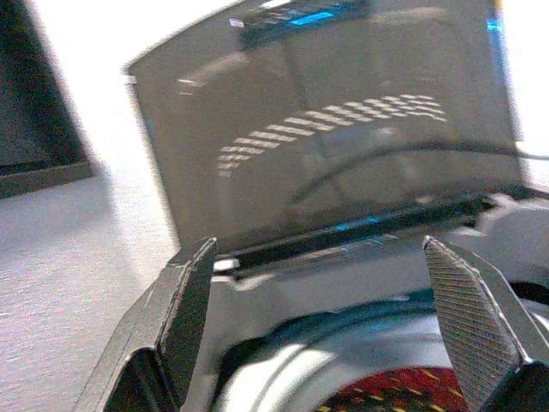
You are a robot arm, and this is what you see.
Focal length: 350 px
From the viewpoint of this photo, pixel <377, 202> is 17.0 inches away.
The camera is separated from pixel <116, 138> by 22.7 inches.
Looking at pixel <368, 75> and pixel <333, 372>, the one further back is pixel <333, 372>.
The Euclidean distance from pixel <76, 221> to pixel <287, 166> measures 12.9 inches.
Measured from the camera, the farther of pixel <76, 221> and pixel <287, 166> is pixel <76, 221>.
